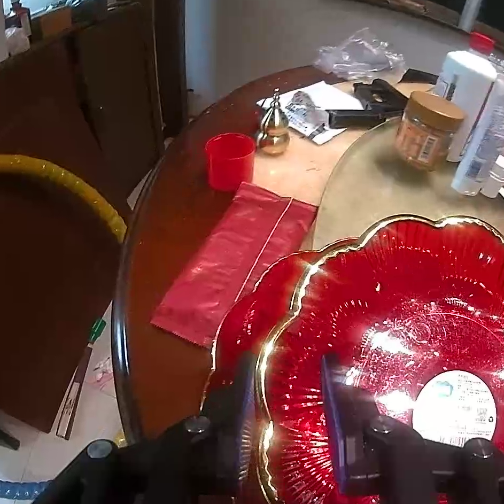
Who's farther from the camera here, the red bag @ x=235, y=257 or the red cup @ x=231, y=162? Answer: the red cup
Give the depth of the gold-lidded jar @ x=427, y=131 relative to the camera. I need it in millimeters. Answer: roughly 319 millimeters
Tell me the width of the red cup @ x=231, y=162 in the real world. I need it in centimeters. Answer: roughly 4.9 centimeters
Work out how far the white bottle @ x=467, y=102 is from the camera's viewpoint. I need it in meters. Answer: roughly 0.304 meters
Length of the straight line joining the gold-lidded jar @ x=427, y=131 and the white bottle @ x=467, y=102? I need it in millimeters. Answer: roughly 70 millimeters
